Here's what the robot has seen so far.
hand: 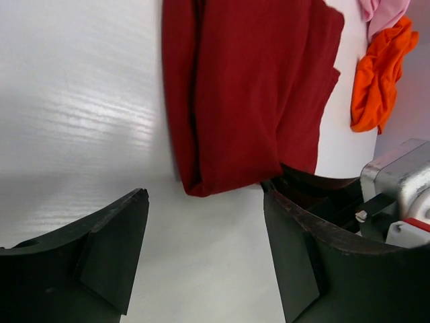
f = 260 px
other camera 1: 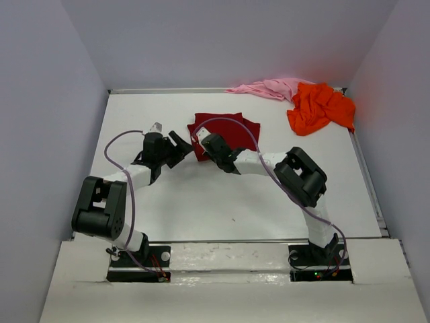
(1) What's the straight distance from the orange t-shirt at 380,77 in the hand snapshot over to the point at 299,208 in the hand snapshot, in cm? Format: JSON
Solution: {"answer_cm": 53.9}
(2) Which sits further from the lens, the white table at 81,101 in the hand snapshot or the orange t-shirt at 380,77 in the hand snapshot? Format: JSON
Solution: {"answer": "orange t-shirt"}
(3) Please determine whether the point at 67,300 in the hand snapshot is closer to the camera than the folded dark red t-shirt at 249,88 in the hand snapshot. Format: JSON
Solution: {"answer": true}
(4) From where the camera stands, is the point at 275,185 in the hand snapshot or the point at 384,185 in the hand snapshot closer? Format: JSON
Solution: {"answer": "point at 384,185 in the hand snapshot"}
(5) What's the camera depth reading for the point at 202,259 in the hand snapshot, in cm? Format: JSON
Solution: {"answer_cm": 25.7}
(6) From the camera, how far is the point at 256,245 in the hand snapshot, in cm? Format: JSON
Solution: {"answer_cm": 32.8}
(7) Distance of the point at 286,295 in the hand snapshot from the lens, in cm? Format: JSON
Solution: {"answer_cm": 10.6}
